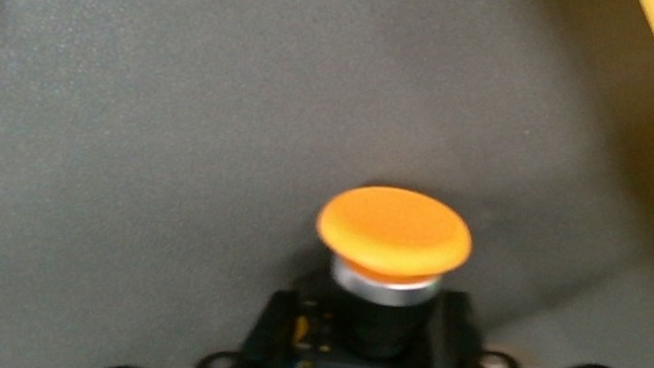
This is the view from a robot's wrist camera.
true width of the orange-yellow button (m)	0.038
